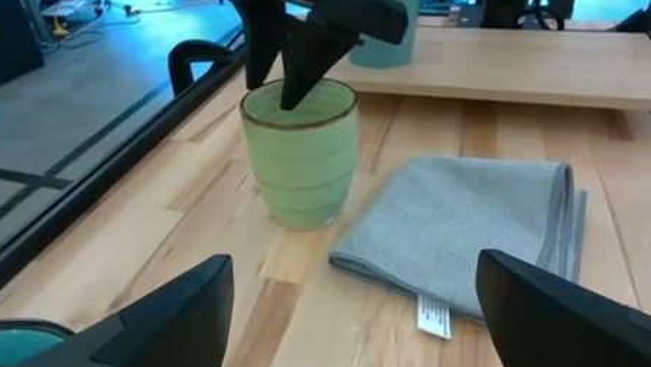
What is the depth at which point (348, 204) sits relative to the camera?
416 mm

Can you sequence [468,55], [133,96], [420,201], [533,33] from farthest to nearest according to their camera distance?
[133,96], [533,33], [468,55], [420,201]

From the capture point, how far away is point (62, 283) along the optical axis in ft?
1.149

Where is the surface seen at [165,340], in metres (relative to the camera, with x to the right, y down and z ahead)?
(-0.024, 0.023, 0.068)

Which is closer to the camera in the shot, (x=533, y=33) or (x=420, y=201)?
(x=420, y=201)

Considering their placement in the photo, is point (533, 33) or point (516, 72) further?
point (533, 33)

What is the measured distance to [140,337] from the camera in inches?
2.55

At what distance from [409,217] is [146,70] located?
307.7 cm

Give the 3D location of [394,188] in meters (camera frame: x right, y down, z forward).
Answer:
(0.058, 0.005, 0.401)

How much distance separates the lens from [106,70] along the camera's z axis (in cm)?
310.6

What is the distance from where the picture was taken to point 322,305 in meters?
0.324

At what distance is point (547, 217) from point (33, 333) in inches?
13.20

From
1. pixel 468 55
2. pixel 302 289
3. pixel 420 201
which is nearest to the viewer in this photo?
pixel 302 289

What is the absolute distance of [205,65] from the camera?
2.242ft

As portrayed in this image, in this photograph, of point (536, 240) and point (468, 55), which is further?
point (468, 55)

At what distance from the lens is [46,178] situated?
2.038 m

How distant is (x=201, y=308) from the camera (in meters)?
0.083

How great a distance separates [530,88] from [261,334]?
1.201ft

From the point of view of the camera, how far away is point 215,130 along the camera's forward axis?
539 mm

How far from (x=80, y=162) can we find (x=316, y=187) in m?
2.130

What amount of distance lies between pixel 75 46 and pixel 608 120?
152.71 inches

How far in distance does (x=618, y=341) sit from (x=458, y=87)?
18.11 inches

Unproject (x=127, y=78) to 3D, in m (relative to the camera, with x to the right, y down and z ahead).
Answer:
(-1.274, -0.671, 2.967)
